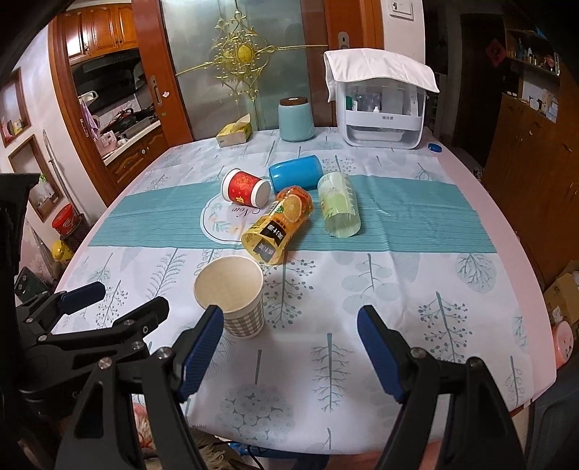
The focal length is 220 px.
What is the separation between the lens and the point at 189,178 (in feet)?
1.862

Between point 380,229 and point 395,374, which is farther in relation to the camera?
point 380,229

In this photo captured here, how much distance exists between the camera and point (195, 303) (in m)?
0.299

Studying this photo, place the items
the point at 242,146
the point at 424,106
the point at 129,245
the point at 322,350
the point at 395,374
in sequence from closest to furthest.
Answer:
1. the point at 395,374
2. the point at 322,350
3. the point at 129,245
4. the point at 424,106
5. the point at 242,146

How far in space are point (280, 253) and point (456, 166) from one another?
2.003 feet

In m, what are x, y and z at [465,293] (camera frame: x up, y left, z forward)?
(-0.068, -0.264, 0.253)

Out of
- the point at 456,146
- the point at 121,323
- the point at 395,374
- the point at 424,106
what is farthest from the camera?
the point at 456,146

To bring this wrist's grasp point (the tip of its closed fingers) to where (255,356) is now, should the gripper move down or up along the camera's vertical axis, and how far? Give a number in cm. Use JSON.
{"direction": "down", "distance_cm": 9.3}

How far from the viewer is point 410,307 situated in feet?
0.848

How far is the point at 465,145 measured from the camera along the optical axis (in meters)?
2.163

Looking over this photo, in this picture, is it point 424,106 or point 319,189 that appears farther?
point 424,106

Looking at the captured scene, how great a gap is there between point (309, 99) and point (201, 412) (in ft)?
3.094

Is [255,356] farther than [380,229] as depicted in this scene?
No

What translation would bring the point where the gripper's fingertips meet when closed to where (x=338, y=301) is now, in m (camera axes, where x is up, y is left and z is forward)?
(-0.032, -0.062, 0.152)

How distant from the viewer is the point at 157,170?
0.670m

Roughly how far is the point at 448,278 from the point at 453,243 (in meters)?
0.084

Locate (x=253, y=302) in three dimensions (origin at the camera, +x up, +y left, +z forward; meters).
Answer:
(-0.050, 0.035, 0.200)

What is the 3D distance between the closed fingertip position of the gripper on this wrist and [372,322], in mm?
49

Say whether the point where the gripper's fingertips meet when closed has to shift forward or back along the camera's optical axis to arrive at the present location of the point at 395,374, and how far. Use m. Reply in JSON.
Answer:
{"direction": "back", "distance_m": 0.061}

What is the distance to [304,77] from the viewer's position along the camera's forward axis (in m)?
0.641

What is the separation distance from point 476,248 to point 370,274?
232mm

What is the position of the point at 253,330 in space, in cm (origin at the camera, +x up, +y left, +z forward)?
(-9.6, 4.3, 24.5)

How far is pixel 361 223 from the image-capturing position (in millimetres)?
373

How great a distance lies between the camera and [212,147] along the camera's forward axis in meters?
0.720

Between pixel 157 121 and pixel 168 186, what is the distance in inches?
64.53

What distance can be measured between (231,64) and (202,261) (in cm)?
74.9

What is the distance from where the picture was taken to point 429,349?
21.6 centimetres
